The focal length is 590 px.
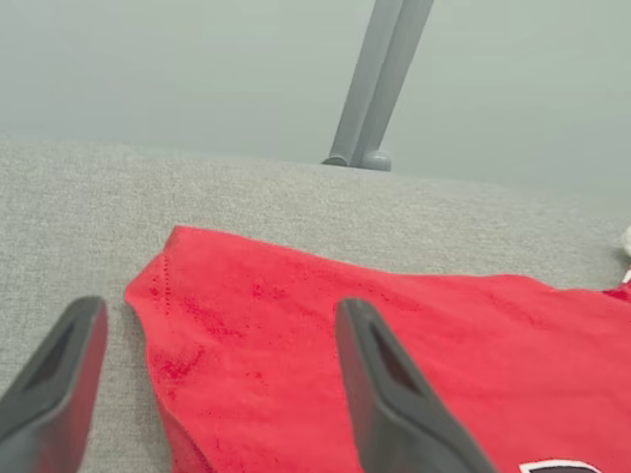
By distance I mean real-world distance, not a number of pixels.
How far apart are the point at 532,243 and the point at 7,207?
30.3cm

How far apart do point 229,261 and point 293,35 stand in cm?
46.1

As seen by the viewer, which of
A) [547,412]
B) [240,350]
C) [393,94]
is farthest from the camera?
[393,94]

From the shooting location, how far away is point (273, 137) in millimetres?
718

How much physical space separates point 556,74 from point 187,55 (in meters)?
0.439

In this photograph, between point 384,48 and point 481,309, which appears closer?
point 481,309

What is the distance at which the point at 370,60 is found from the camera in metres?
0.699

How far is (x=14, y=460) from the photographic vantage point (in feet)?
0.213

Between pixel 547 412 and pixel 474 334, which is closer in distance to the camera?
pixel 547 412

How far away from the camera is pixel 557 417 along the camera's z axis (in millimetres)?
250

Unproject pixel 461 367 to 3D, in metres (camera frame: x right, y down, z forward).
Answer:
(0.060, 0.055, 0.257)

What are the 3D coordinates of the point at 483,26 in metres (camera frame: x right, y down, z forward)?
(0.183, -0.233, 0.718)

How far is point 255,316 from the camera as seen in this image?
0.243 metres

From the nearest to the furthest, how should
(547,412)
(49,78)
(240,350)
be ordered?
(240,350) → (547,412) → (49,78)

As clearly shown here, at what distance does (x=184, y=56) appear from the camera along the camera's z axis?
0.639 metres

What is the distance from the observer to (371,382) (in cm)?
8.9

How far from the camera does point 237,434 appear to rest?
19.5cm

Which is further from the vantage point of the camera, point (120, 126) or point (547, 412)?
point (120, 126)

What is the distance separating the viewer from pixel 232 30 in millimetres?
637

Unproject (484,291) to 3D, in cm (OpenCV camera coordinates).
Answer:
(8.2, 2.8, 30.8)

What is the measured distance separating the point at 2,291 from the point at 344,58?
0.533 m

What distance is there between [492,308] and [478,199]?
15.0cm

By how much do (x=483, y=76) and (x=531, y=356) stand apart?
541mm
